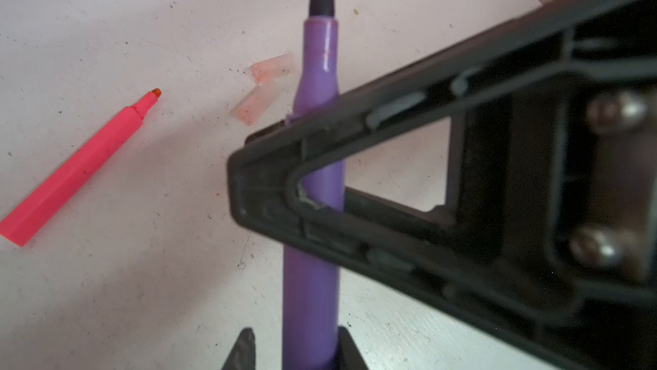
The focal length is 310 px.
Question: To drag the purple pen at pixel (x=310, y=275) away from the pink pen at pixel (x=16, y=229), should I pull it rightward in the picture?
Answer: Yes

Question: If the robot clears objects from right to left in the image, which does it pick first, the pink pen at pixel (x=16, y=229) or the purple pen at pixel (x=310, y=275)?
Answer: The purple pen

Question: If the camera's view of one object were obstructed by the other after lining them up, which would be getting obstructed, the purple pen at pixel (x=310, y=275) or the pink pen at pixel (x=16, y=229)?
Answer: The pink pen

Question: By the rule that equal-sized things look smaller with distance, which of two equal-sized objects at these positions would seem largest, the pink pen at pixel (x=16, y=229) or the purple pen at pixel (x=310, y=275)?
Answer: The purple pen

